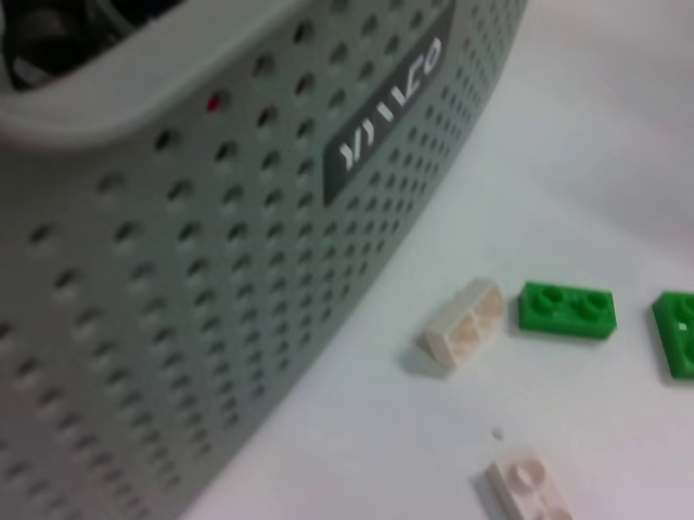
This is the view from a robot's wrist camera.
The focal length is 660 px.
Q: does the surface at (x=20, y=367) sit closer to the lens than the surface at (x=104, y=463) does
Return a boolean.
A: True
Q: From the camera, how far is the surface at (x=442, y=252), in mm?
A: Approximately 258 mm
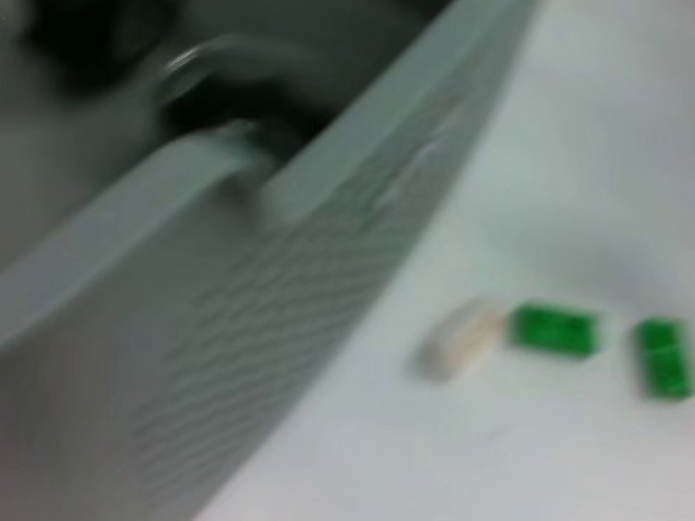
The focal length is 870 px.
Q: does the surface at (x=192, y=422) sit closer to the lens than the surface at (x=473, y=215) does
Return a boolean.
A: True
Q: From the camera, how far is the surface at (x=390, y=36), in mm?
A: Approximately 432 mm
